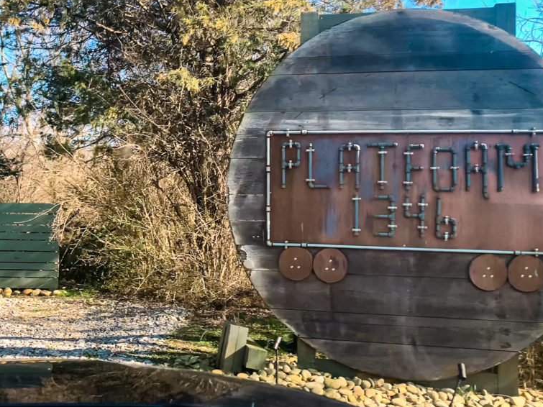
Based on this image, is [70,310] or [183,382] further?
[70,310]

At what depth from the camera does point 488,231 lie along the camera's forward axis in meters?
3.83

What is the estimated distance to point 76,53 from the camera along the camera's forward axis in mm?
9406

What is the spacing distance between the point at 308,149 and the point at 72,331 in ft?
14.1

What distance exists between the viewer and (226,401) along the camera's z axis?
6.15 ft

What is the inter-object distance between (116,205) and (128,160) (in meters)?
0.89

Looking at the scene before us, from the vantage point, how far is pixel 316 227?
4136 millimetres

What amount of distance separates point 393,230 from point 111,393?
2.68 m

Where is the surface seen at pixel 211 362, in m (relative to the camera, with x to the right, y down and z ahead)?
(-0.62, 1.61, 5.01)

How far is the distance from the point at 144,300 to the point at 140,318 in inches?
51.8

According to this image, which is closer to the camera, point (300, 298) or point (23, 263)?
point (300, 298)

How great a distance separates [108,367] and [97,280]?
8.34 m

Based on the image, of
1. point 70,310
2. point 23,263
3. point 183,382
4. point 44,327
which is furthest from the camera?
point 23,263

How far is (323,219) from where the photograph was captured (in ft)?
13.5

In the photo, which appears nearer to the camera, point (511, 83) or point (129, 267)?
point (511, 83)

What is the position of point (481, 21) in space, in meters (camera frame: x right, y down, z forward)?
(1.68, -1.45, 3.97)

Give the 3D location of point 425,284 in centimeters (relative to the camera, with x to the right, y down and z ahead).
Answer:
(123, 65, 396)

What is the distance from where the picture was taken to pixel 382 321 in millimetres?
4028

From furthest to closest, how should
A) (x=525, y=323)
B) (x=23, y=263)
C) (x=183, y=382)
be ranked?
1. (x=23, y=263)
2. (x=525, y=323)
3. (x=183, y=382)

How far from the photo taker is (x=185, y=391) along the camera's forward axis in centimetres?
199

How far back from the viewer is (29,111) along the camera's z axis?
10352 millimetres

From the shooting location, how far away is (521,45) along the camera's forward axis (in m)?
3.86

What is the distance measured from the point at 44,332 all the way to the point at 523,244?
5.67 m
